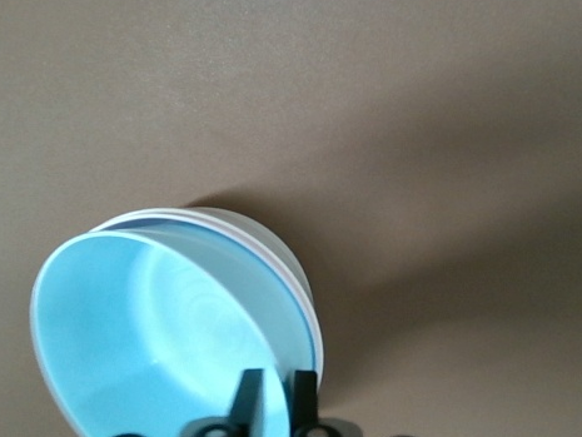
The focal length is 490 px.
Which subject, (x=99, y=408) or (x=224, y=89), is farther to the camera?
(x=224, y=89)

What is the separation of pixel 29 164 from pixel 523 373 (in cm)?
26.2

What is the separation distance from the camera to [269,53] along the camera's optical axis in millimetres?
210

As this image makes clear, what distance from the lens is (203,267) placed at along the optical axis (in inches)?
6.06

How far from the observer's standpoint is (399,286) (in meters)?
0.23

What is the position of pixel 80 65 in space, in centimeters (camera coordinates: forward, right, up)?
(22.8, -9.7, 7.1)

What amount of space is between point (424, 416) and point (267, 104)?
0.17m

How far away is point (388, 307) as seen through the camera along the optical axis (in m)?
0.23

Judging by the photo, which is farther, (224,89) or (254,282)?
(224,89)

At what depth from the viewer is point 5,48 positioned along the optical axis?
0.23 meters

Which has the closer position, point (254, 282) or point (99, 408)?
point (254, 282)

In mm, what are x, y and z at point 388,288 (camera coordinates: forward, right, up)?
(226, 46, -33)

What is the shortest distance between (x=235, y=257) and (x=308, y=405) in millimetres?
59

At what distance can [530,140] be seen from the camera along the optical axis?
7.78 inches

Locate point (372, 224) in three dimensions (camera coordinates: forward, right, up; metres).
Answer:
(0.220, 0.037, -0.003)

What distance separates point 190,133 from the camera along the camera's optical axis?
226mm

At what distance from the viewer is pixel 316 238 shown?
227 millimetres

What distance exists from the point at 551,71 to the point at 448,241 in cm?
8.1

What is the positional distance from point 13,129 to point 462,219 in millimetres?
219

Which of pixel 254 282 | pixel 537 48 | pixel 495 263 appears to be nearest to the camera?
pixel 254 282

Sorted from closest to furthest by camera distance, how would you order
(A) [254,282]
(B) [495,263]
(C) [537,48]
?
1. (A) [254,282]
2. (C) [537,48]
3. (B) [495,263]

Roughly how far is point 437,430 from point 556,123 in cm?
15.8

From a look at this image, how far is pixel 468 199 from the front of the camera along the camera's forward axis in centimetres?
20.9
